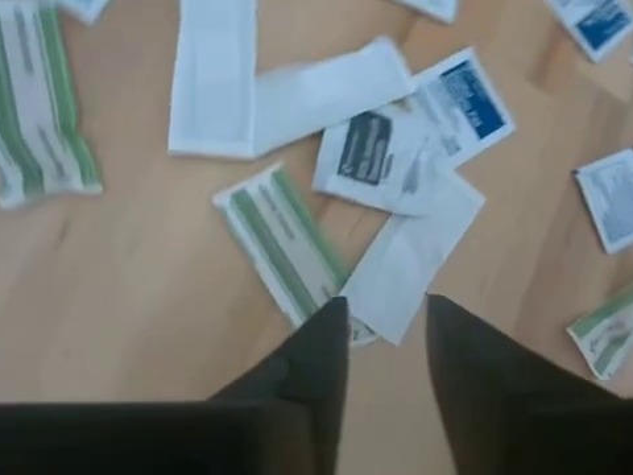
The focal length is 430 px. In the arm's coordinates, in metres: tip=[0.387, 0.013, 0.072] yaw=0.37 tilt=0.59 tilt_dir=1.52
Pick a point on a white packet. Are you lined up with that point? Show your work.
White packet: at (413, 251)
Where the gripper would land: (325, 312)
Gap right in the image ≈ 0.040 m
Gap up in the image ≈ 0.028 m
Image right, in the arm's axes = (cos(yaw), sin(yaw)) = (cos(0.37), sin(0.37)) = (0.932, 0.362)
Image up, in the arm's axes = (-sin(yaw), cos(yaw)) = (-0.362, 0.932)
Move = gap right · image right + gap up · image up = 0.040 · (0.932, 0.362) + 0.028 · (-0.362, 0.932) = (0.027, 0.041) m
Goal = tip + move = (0.387, 0.013) + (0.027, 0.041) = (0.414, 0.054) m
Length of the move = √(0.027² + 0.041²) = 0.049 m
Lined up (within 0.02 m)? 0.049 ≥ 0.02, so no
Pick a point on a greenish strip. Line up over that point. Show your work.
Greenish strip: at (288, 244)
Where the gripper would land: (325, 312)
Gap right in the image ≈ -0.018 m
Gap up in the image ≈ 0.029 m
Image right, in the arm's axes = (cos(yaw), sin(yaw)) = (cos(0.37), sin(0.37)) = (0.932, 0.362)
Image up, in the arm's axes = (-sin(yaw), cos(yaw)) = (-0.362, 0.932)
Move = gap right · image right + gap up · image up = -0.018 · (0.932, 0.362) + 0.029 · (-0.362, 0.932) = (-0.027, 0.021) m
Goal = tip + move = (0.387, 0.013) + (-0.027, 0.021) = (0.360, 0.034) m
Length of the move = √((-0.027)² + 0.021²) = 0.034 m
Already lined up (within 0.02 m)? 0.034 ≥ 0.02, so no
